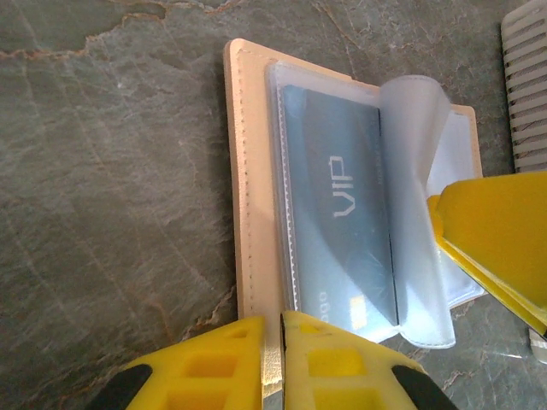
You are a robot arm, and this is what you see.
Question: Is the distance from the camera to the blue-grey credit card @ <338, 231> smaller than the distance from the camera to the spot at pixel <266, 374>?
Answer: No

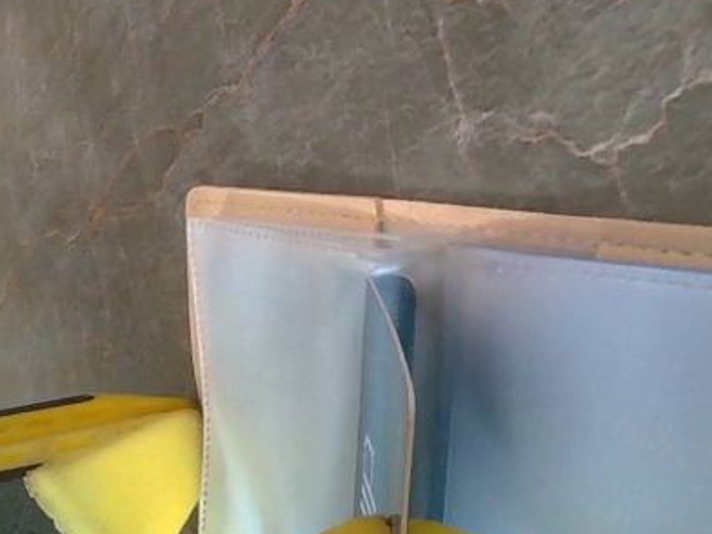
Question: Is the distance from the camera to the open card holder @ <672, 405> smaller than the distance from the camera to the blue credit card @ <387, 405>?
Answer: Yes

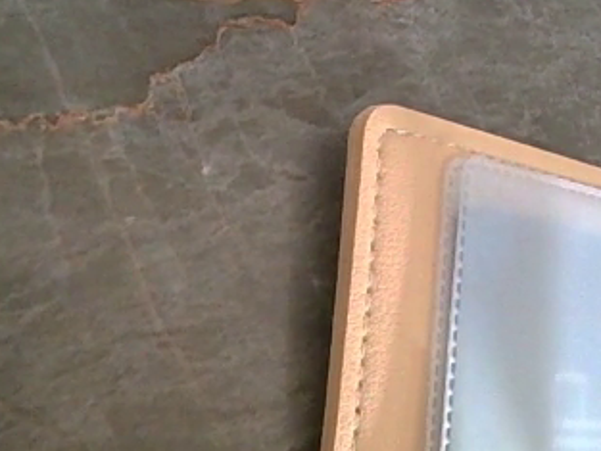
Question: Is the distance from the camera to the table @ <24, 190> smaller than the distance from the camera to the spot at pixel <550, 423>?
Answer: Yes

